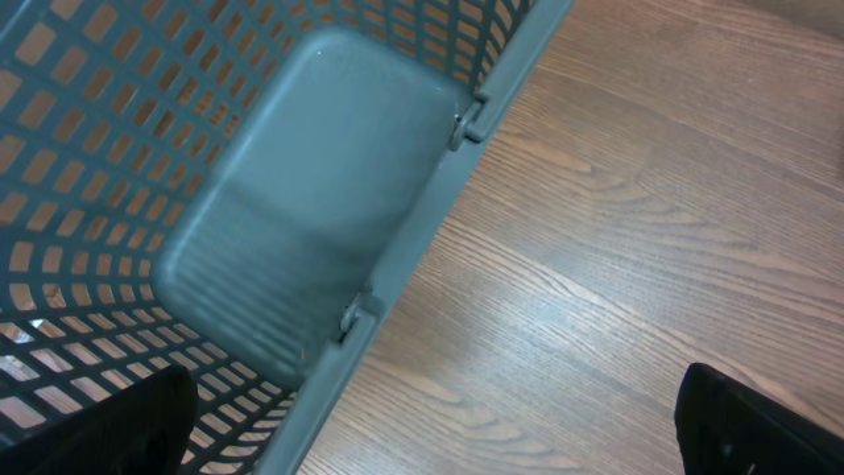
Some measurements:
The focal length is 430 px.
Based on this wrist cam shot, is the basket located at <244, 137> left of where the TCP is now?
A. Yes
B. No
A
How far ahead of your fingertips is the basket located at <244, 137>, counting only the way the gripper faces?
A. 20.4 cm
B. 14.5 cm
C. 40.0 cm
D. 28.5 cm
C
